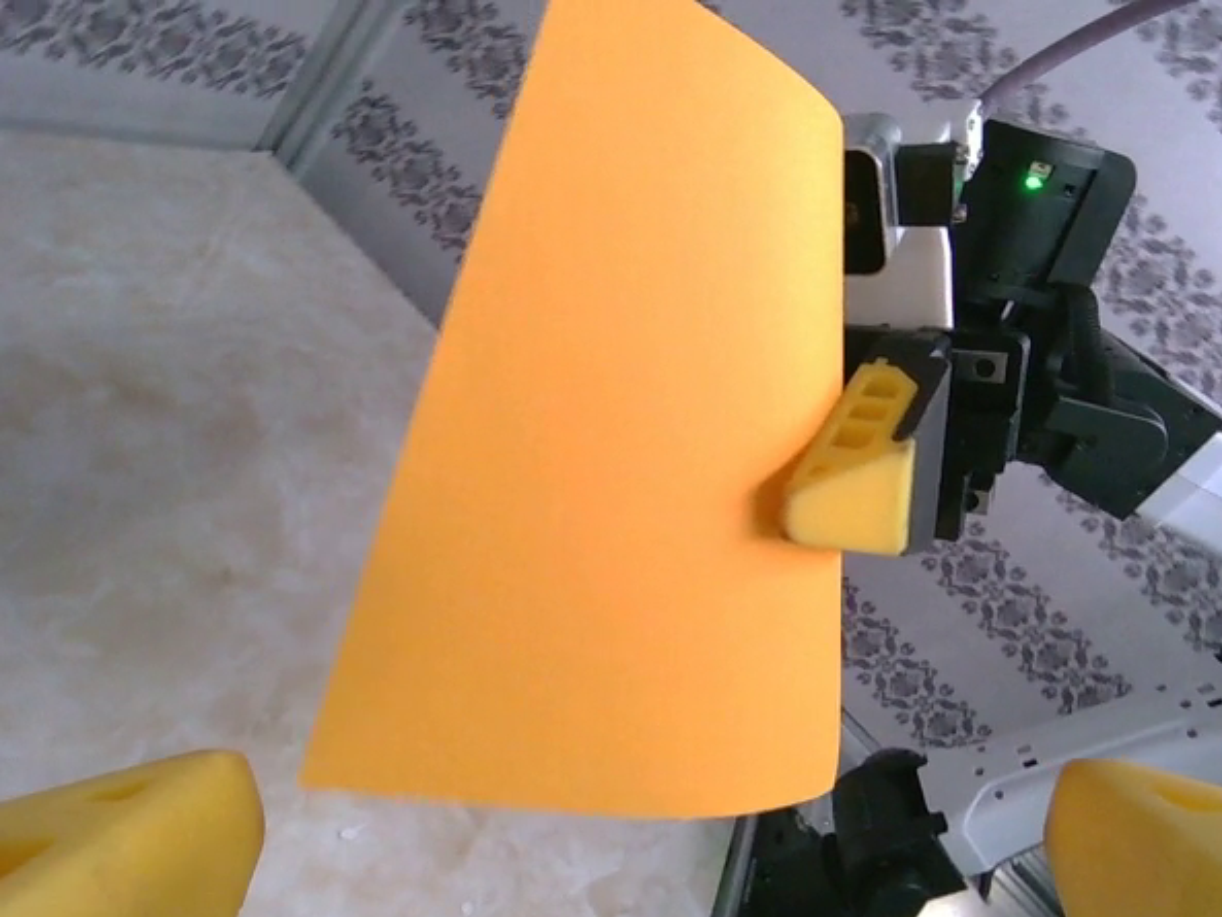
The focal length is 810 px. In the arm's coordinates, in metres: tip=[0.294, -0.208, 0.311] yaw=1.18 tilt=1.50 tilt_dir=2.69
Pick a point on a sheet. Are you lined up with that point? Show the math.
Sheet: at (621, 456)
Where the gripper would land, going straight down: below the image
Error right in the image ≈ 0.000 m
Error up in the image ≈ 0.099 m
Image right, in the arm's axes = (cos(yaw), sin(yaw)) = (cos(1.18), sin(1.18)) = (0.381, 0.925)
Image up, in the arm's axes = (-sin(yaw), cos(yaw)) = (-0.925, 0.381)
Move = error right * image right + error up * image up = 0.000 * (0.381, 0.925) + 0.099 * (-0.925, 0.381) = (-0.092, 0.038) m
New position = tip + move = (0.294, -0.208) + (-0.092, 0.038) = (0.202, -0.170) m
Length of the move = sqrt((-0.092)^2 + 0.038^2) = 0.100 m
Lined up (within 0.02 m)? 0.100 >= 0.02, so no
